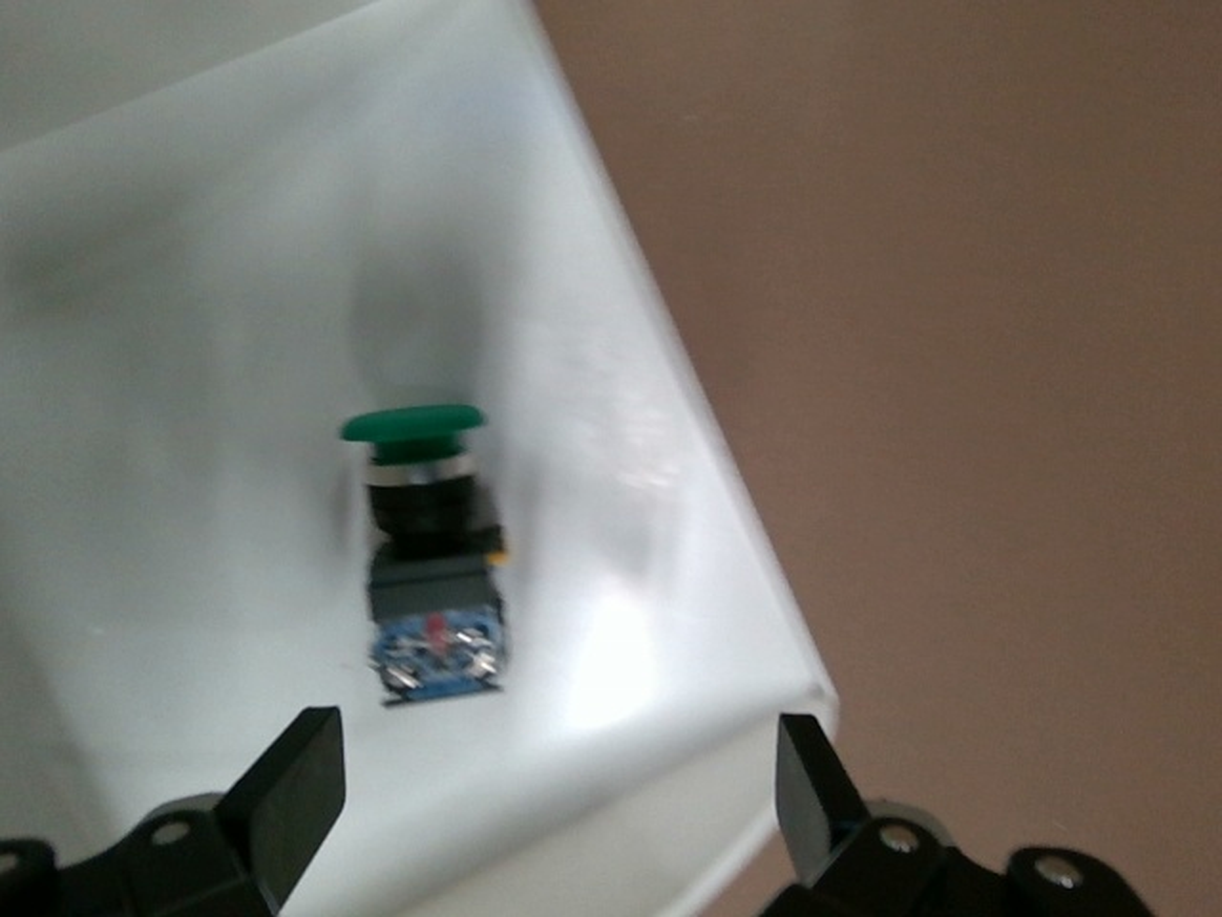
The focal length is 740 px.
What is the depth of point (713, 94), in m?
0.291
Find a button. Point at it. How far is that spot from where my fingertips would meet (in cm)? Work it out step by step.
Where the fingertips would meet: at (567, 730), depth ≈ 16.4 cm
Button: at (424, 556), depth ≈ 20.1 cm
Ahead = object depth - fingertip depth = 20.1 - 16.4 = 3.7 cm
Right of the fingertips ≈ -4.1 cm
Down from the fingertips ≈ -3.4 cm
Total distance = √(ahead² + right² + down²) = √(3.7² + (-4.1)² + (-3.4)²) = 6.5 cm
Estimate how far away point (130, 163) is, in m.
0.212
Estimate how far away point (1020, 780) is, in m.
0.339
